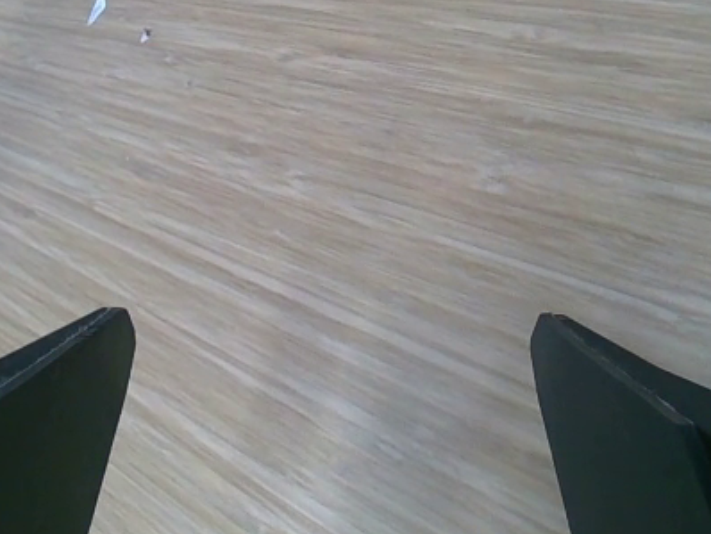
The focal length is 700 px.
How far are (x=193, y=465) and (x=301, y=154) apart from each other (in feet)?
0.40

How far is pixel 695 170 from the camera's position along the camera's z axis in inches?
7.50

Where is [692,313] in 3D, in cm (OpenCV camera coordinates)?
(8.8, 1.2, 18.3)

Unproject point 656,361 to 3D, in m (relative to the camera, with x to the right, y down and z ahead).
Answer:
(0.079, 0.025, 0.185)

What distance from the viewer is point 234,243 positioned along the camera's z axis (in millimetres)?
268

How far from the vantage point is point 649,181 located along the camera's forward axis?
19.6 cm

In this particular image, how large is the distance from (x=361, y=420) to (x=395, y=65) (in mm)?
124

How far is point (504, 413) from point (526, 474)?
17 millimetres

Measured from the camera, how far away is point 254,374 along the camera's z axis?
0.25 metres

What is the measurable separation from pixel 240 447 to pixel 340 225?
85 millimetres

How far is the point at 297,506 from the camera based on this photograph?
0.752 feet

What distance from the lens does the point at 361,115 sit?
0.25 m

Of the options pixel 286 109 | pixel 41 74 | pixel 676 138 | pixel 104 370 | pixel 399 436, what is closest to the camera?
pixel 104 370

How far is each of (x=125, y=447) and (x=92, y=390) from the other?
15.9 cm

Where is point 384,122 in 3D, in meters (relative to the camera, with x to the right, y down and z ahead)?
(0.010, -0.051, 0.246)

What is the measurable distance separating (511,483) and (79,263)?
0.701 feet

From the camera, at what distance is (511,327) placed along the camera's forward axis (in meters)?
0.21

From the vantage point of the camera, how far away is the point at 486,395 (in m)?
0.21

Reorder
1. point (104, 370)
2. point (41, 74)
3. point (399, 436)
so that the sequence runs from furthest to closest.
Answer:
point (41, 74), point (399, 436), point (104, 370)

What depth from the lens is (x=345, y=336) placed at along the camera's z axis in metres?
0.23

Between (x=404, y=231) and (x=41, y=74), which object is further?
(x=41, y=74)

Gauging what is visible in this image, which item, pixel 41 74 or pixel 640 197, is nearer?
pixel 640 197

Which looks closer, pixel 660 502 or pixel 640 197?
pixel 660 502
